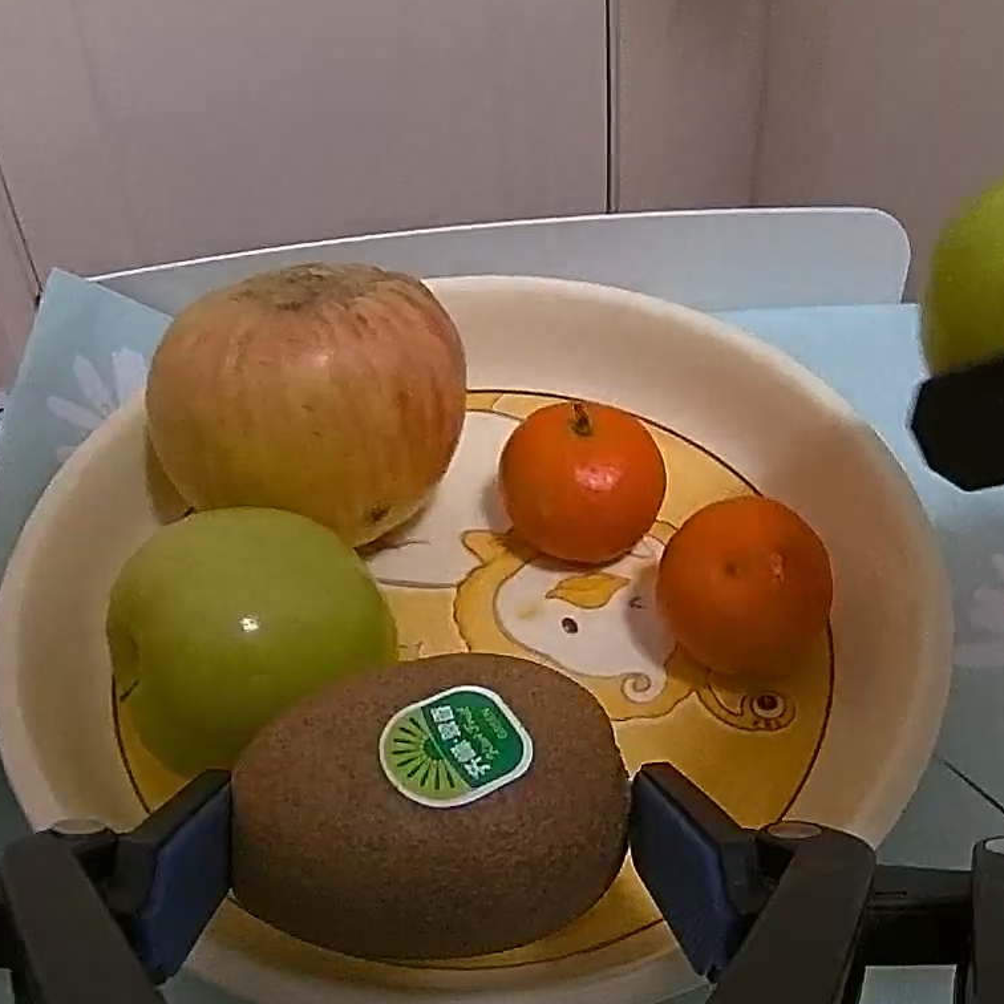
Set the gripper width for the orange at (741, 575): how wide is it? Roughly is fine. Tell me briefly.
roughly 37 mm
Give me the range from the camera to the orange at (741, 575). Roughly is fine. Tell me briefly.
Approximately 191 mm.
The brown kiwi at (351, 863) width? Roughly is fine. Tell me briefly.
Something like 56 mm.
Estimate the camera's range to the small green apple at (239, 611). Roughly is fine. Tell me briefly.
Around 170 mm.
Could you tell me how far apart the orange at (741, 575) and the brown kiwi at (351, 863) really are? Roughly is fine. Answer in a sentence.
It comes to 102 mm.
